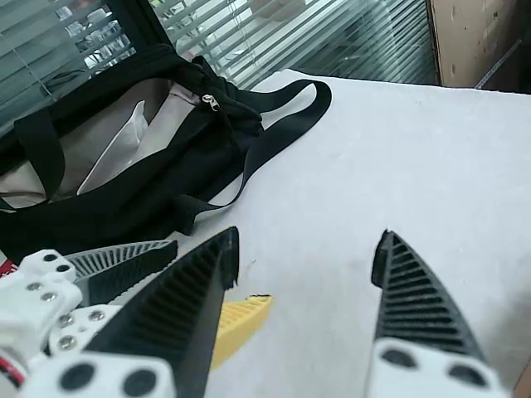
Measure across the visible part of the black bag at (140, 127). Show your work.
True size ≈ 22.4 cm
Endpoints: (108, 70), (193, 219)
Size in pixels = sqrt((193 - 108)^2 + (219 - 70)^2) = 172 px
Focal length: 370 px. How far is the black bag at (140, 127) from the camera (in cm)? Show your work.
Distance from the camera = focal length * true size / size in pixels = 370 * 22.4 / 172 = 48.2 cm
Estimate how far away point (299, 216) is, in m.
0.44
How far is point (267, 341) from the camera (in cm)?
34.0
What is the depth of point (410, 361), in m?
0.08
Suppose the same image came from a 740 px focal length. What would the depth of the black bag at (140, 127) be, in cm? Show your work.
Distance from the camera = focal length * true size / size in pixels = 740 * 22.4 / 172 = 96.4 cm
